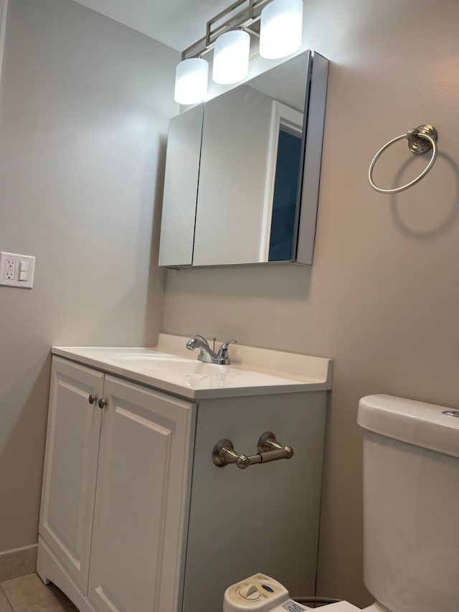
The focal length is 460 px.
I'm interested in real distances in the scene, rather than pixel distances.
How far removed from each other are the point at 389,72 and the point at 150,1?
99 centimetres

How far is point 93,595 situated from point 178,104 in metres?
1.85

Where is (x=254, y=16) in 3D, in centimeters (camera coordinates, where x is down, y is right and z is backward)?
(-100, 9, -160)

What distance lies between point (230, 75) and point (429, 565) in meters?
1.57

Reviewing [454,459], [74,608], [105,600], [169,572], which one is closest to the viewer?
[454,459]

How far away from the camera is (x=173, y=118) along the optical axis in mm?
1932

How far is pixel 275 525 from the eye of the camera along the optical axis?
46.2 inches

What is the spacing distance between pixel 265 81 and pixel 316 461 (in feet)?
3.98

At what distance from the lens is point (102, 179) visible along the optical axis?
1811 mm

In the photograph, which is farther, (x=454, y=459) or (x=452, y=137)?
(x=452, y=137)

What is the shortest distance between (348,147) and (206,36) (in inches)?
34.2

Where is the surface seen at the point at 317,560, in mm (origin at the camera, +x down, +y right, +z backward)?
(712, 246, -1290)

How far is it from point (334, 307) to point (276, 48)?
2.83ft

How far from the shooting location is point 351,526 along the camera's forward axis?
1215mm

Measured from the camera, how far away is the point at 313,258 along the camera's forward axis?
1387mm

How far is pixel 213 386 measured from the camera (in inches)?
41.1

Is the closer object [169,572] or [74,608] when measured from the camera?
[169,572]

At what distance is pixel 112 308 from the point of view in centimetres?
186

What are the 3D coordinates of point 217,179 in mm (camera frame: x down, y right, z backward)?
(-472, -44, -1716)

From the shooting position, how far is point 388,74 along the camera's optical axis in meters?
1.23

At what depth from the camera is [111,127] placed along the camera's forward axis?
1825 millimetres

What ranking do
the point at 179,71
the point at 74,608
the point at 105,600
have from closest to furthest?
the point at 105,600 < the point at 74,608 < the point at 179,71

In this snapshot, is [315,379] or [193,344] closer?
[315,379]
